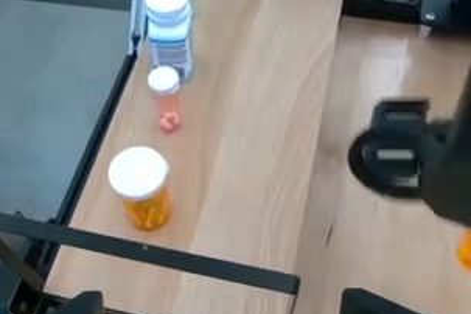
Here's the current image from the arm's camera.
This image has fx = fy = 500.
Question: When adding a border on one side to centre the small orange bottle at (162, 80), which side is left without a border, left or right?
Answer: Right.

Question: To slide the small orange bottle at (162, 80) away from the centre of the photo, which side of it should I push, right or left?
Answer: Right.

